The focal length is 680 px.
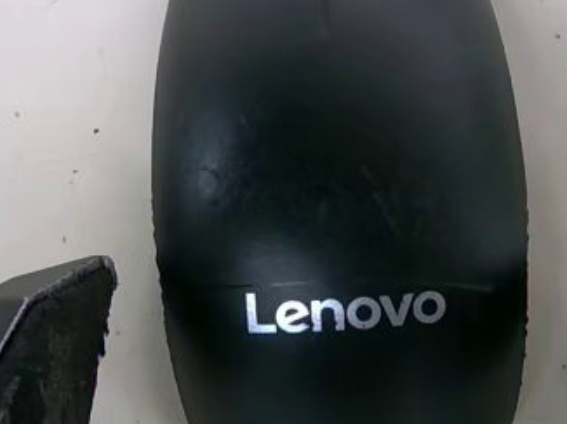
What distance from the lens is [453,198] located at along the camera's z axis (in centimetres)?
9.2

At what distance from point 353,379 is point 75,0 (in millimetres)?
96

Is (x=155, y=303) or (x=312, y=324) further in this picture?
(x=155, y=303)

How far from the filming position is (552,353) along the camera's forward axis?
0.331 feet

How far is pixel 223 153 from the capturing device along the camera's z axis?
0.099 metres

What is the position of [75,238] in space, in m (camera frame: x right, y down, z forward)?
(-0.036, 0.005, 0.117)

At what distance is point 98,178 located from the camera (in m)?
0.121

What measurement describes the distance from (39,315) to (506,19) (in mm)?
98

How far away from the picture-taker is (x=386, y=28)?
0.104 metres

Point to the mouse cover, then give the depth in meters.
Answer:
(338, 197), 0.092 meters

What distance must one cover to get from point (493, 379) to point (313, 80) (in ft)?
0.159

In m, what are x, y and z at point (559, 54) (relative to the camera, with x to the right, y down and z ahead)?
(0.049, -0.028, 0.122)

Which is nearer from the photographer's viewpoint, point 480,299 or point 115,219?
point 480,299

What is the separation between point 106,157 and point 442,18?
6.2 cm

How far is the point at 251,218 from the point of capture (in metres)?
0.093

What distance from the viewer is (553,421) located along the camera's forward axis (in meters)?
0.096

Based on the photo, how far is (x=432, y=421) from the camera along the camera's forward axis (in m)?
0.088
